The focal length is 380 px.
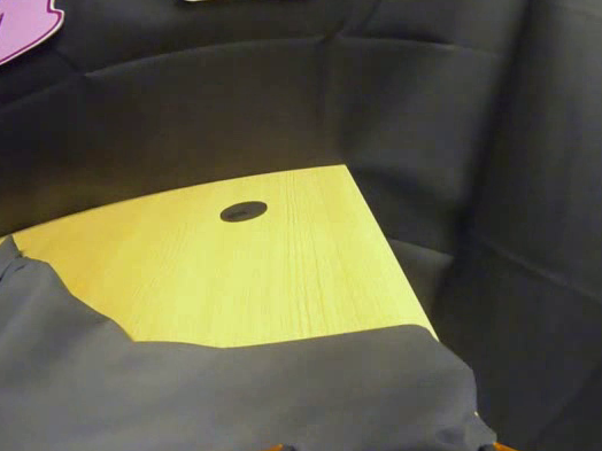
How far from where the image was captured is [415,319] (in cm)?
22.3

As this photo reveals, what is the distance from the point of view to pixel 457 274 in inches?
19.04

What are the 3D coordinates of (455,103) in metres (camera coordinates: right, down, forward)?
(0.190, -0.192, 0.435)

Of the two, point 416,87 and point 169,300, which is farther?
point 416,87

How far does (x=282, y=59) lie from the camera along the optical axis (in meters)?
0.417

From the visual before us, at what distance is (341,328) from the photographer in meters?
0.223

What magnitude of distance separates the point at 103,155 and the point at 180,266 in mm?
277

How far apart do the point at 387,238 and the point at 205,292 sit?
32.9cm

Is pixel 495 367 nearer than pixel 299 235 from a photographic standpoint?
No

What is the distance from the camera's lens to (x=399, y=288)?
0.255 m

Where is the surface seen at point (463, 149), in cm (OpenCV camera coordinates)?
(21.1, -12.5, 45.7)

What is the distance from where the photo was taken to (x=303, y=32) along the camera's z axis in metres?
0.395

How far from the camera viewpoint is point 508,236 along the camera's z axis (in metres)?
0.388

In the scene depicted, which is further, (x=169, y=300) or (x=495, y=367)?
(x=495, y=367)

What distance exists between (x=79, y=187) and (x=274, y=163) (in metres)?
0.304

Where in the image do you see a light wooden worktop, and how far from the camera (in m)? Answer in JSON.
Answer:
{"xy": [290, 274], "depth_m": 0.290}

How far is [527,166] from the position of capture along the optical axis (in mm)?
354

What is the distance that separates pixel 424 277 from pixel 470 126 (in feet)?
0.869
